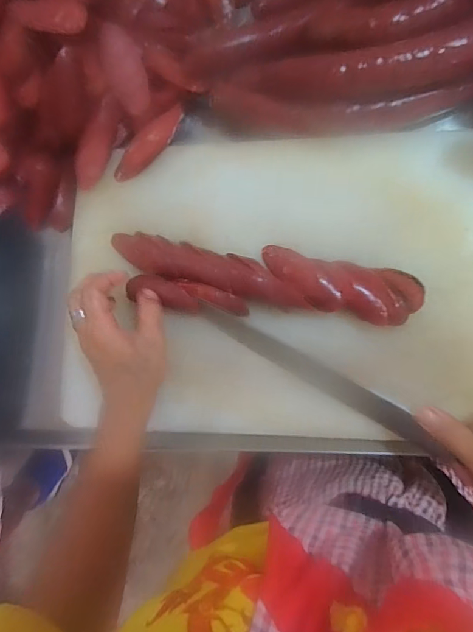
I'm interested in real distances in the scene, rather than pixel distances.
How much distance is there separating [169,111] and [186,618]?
442 mm

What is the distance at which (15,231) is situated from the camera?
1.681 ft

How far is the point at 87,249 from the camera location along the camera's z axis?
0.434m

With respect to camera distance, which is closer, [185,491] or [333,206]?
[333,206]

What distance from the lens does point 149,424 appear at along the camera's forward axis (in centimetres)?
38.8

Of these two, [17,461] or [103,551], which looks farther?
[17,461]

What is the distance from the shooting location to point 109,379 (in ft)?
1.165

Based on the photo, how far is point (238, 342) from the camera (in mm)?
400

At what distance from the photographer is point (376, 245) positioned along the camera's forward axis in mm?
374

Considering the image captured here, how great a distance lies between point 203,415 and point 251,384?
0.055 meters

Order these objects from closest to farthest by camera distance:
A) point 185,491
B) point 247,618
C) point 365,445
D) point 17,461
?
point 247,618
point 365,445
point 17,461
point 185,491

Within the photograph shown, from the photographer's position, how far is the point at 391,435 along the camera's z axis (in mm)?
362

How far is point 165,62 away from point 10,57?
144 mm

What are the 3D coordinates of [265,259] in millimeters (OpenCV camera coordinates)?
(30, -56, 396)

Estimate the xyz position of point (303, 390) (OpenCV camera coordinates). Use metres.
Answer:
(0.066, 0.073, 0.394)

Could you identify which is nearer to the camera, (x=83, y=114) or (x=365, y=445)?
(x=365, y=445)

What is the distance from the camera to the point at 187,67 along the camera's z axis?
16.68 inches

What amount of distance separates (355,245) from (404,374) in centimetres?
12.8

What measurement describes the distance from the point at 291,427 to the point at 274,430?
1.7 cm

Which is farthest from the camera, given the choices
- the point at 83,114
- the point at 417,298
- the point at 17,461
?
the point at 17,461

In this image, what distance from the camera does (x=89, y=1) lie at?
405 millimetres

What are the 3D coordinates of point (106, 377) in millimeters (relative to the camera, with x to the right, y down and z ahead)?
(-110, 52, 355)

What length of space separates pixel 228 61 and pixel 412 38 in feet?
0.576
